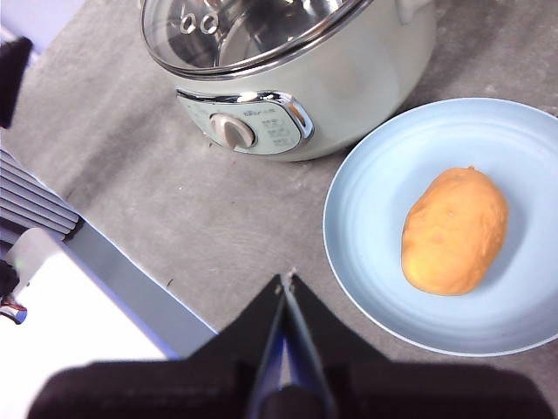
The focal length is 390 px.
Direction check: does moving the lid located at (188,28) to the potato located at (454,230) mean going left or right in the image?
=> right
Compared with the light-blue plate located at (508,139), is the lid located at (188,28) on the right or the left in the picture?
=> left
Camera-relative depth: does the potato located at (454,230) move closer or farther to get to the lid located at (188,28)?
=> farther
